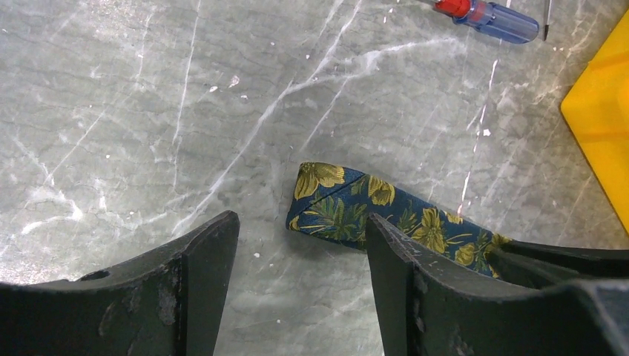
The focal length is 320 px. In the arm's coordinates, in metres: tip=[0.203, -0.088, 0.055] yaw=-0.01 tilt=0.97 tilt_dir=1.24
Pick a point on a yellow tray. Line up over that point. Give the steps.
Yellow tray: at (595, 105)
Where the gripper would land: (269, 209)
Offset right in the picture ≈ 0.274 m
Offset up in the picture ≈ 0.086 m
Picture right, in the arm's axes = (cos(yaw), sin(yaw)) = (cos(-0.01), sin(-0.01)) = (1.000, -0.010)
Picture up, in the arm's axes = (-sin(yaw), cos(yaw)) = (0.010, 1.000)
Move = offset right × picture right + offset up × picture up = 0.274 × (1.000, -0.010) + 0.086 × (0.010, 1.000) = (0.275, 0.083) m
New position = tip + move = (0.203, -0.088) + (0.275, 0.083) = (0.478, -0.005) m
Distance to move = √(0.275² + 0.083²) = 0.287 m
Lined up before the move (within 0.02 m)? 0.287 ≥ 0.02, so no
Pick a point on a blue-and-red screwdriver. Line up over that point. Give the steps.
Blue-and-red screwdriver: at (496, 21)
Where the gripper would land: (269, 209)
Offset right in the picture ≈ 0.171 m
Offset up in the picture ≈ 0.143 m
Picture right, in the arm's axes = (cos(yaw), sin(yaw)) = (cos(-0.01), sin(-0.01)) = (1.000, -0.010)
Picture up, in the arm's axes = (-sin(yaw), cos(yaw)) = (0.010, 1.000)
Move = offset right × picture right + offset up × picture up = 0.171 × (1.000, -0.010) + 0.143 × (0.010, 1.000) = (0.172, 0.141) m
New position = tip + move = (0.203, -0.088) + (0.172, 0.141) = (0.375, 0.053) m
Distance to move = √(0.172² + 0.141²) = 0.222 m
Lined up before the move (within 0.02 m)? 0.222 ≥ 0.02, so no
